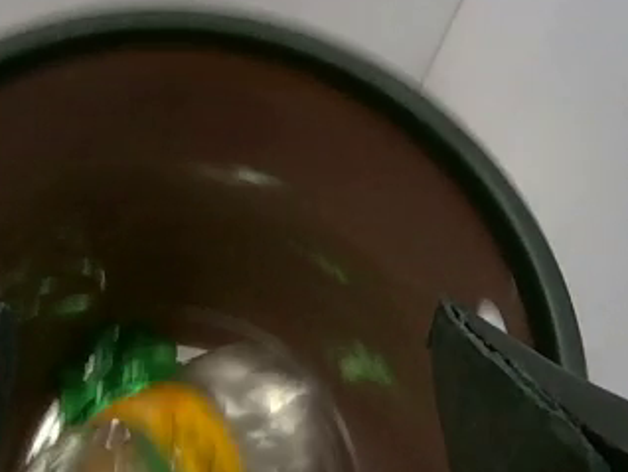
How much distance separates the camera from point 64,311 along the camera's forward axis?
311 millimetres

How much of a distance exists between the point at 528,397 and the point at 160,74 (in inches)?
6.32

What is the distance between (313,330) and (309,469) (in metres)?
0.063

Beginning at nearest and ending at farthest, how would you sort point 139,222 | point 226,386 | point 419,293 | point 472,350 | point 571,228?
point 472,350 < point 419,293 < point 139,222 < point 226,386 < point 571,228

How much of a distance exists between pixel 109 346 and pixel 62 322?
3.2 centimetres

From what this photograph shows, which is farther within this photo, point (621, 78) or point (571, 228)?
point (571, 228)

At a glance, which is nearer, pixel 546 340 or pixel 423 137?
pixel 546 340

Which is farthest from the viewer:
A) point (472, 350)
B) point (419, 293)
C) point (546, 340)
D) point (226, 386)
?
point (226, 386)

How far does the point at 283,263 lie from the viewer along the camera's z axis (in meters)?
0.295

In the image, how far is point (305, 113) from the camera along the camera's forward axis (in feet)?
0.774

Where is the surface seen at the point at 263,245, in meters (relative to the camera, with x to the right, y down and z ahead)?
(-0.019, 0.004, 0.293)

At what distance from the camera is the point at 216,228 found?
29.2 cm

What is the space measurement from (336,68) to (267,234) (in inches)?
3.29

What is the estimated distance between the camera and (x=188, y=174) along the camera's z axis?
0.267m

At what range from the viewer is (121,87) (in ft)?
0.743

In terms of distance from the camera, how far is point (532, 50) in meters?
0.398

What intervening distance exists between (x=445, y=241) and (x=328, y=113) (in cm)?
5.1

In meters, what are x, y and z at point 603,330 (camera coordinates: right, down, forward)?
(0.143, 0.047, 0.396)

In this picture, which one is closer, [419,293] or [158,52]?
[158,52]

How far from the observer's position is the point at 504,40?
0.417 m

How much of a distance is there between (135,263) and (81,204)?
0.171 ft

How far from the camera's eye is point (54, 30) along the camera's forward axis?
0.205 m

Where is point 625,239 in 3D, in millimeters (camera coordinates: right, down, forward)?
(143, 2, 368)
